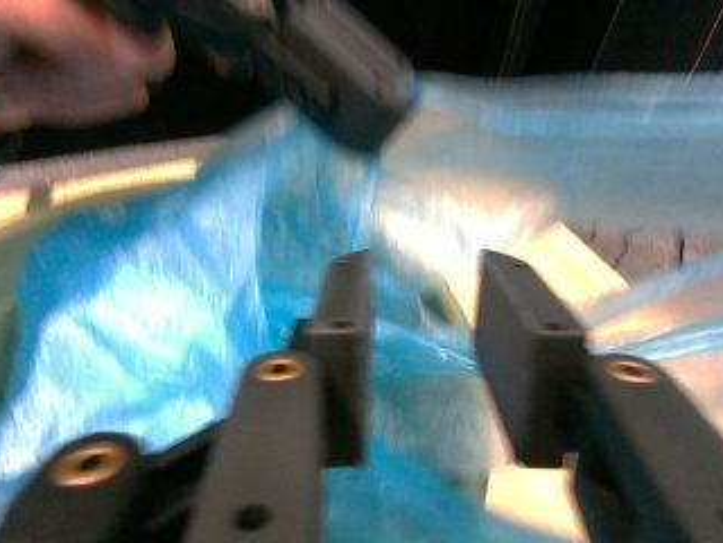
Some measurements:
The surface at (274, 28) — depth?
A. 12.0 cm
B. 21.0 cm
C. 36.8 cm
A
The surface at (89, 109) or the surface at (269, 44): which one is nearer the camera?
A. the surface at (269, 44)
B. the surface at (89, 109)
A
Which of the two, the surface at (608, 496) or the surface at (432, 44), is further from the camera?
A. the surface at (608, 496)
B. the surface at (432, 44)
B
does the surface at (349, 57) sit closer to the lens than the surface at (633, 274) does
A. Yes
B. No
A
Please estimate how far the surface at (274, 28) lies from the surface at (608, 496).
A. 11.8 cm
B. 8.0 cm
A
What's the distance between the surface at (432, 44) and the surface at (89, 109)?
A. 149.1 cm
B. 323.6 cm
A
